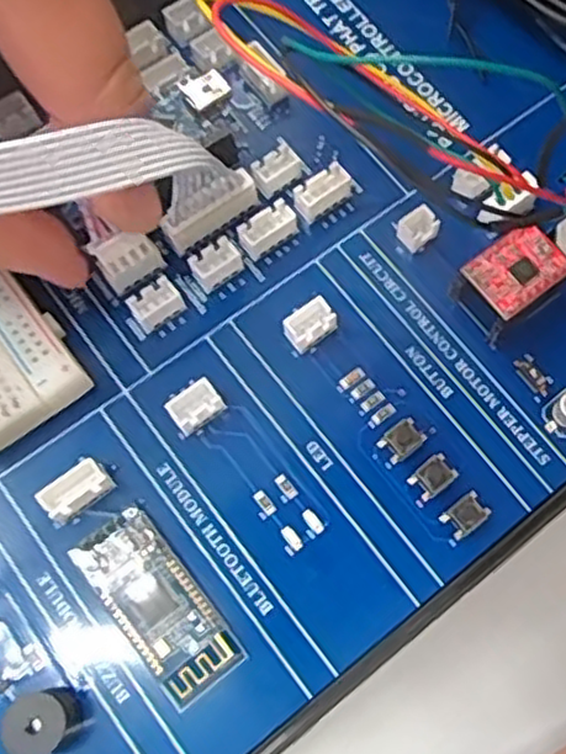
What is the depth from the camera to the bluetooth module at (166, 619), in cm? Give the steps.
Edge pixels: (97, 512), (218, 679)
Actual span across the view ≈ 4.1 cm
Span in the image = √((218 - 97)² + (679 - 512)²) = 206 px
Focal length ≈ 770 px
Depth = focal length × actual span / span in the image = 770 × 4.1 / 206 = 15.3 cm
